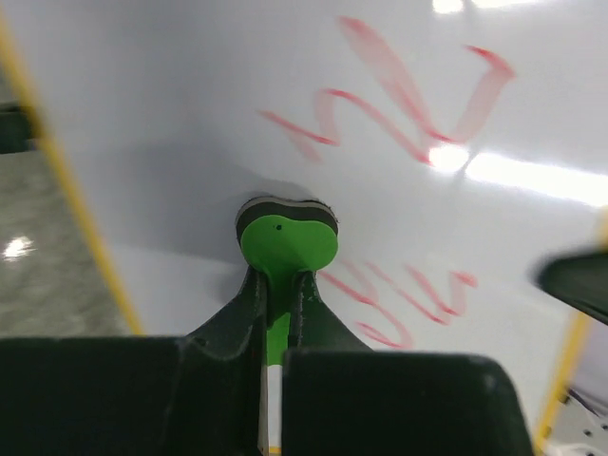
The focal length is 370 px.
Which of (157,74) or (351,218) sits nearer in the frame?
(157,74)

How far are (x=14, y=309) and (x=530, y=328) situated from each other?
23.9 cm

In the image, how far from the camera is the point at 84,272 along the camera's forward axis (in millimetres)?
184

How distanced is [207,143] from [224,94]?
19 mm

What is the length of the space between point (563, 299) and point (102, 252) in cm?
19.4

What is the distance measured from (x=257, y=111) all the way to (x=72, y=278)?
128 millimetres

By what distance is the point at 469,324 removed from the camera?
0.561 feet

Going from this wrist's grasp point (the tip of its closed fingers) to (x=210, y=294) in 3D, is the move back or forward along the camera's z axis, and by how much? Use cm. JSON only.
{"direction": "forward", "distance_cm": 2.1}

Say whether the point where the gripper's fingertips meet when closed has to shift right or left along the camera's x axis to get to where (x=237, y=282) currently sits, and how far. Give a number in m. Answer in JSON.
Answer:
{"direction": "left", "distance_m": 0.023}

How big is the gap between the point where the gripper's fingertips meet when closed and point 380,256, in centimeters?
4.0

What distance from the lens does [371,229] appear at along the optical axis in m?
0.151

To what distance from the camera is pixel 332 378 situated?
32 mm

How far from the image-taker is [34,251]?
16.8 centimetres

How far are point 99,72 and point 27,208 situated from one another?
74 mm

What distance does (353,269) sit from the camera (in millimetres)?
160

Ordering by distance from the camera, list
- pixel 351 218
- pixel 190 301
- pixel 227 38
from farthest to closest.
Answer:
pixel 190 301, pixel 351 218, pixel 227 38

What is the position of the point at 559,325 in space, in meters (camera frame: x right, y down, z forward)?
(0.117, 0.043, 0.167)

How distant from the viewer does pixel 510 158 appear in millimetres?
134

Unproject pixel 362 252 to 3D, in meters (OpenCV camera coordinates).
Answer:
(0.025, 0.009, 0.156)

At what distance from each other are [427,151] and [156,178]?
0.338ft

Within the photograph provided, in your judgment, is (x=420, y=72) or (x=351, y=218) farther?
(x=351, y=218)

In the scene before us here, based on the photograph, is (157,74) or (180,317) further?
(180,317)

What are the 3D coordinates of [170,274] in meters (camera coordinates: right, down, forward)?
(-0.059, 0.020, 0.167)

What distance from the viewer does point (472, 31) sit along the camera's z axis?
0.116 meters

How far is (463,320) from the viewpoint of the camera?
170mm

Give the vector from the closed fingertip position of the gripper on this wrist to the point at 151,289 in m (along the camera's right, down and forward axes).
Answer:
(-0.064, 0.010, 0.022)

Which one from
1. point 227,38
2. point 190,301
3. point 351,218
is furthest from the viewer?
point 190,301
